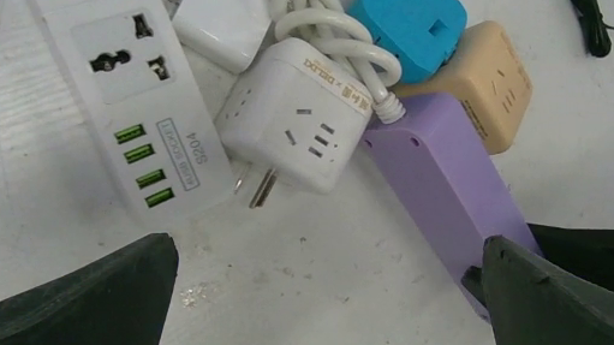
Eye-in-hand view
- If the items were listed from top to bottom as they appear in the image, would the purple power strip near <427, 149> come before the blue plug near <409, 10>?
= no
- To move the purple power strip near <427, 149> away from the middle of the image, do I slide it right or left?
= right
